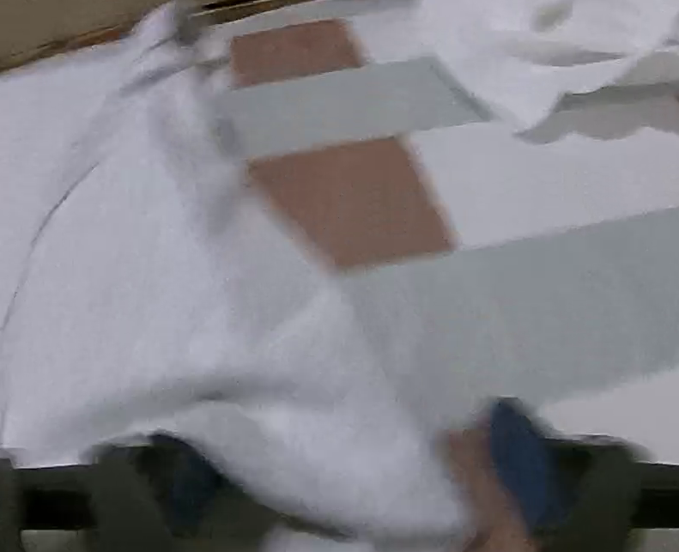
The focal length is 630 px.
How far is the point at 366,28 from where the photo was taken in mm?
333

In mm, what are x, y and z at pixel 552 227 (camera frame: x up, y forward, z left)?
(17, 214, -74)

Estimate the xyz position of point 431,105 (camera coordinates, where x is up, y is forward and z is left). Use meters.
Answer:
(0.075, 0.272, -0.040)

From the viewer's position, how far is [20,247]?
23.4 cm

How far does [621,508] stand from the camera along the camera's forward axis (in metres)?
0.073

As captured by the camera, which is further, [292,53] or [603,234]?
[292,53]

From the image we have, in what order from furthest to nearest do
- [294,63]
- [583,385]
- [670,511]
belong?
[294,63] → [583,385] → [670,511]

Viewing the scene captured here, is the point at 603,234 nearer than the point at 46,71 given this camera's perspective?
Yes

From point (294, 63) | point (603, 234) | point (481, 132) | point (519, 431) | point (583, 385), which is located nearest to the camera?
point (519, 431)

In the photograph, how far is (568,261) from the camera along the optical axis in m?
0.202

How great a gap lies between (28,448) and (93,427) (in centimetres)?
2.1

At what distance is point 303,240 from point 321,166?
4.3 centimetres

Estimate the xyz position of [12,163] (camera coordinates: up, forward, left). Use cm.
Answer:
(5.4, 28.1, 16.0)

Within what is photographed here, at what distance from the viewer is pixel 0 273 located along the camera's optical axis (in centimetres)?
22.4

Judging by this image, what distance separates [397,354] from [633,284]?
0.267ft

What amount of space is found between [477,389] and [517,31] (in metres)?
0.205

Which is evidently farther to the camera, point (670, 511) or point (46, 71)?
point (46, 71)

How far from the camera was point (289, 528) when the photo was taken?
133mm

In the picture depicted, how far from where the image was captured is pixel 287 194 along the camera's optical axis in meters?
0.237

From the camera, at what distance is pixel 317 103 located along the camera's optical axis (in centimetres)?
28.3

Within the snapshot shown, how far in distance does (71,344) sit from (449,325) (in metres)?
0.118

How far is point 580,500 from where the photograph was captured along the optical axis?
75 mm
